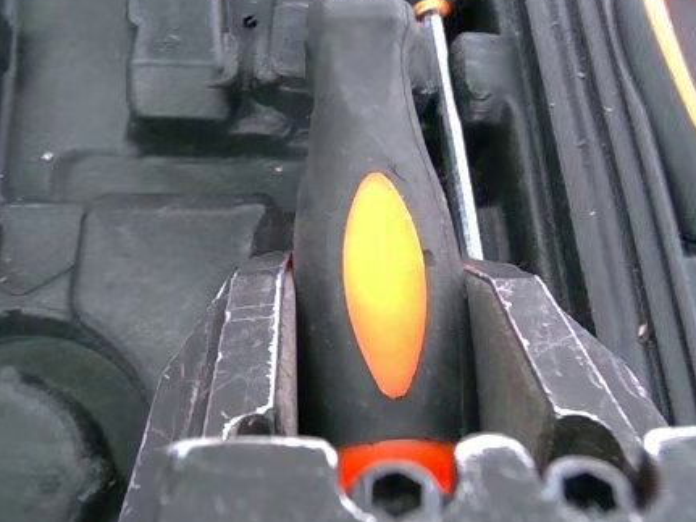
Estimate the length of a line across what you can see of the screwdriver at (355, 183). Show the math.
Real size ≈ 1.9 cm
Edge pixels: (302, 186), (438, 180)
Size in the image = √((438 − 302)² + (186 − 180)²) = 136 px
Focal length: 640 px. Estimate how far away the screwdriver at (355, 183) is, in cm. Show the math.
Depth = focal length × real size ÷ size in the image = 640 × 1.9 ÷ 136 = 8.9 cm
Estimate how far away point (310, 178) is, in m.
0.094
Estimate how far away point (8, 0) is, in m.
0.149
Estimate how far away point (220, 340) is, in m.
0.074
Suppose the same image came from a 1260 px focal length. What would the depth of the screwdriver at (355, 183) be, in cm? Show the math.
Depth = focal length × real size ÷ size in the image = 1260 × 1.9 ÷ 136 = 17.6 cm
